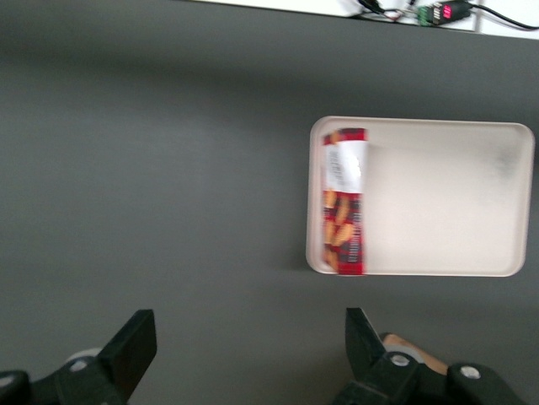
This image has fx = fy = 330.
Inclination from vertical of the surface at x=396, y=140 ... 90 deg
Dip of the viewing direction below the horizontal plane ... 87 deg
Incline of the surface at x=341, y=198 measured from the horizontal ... 78 deg
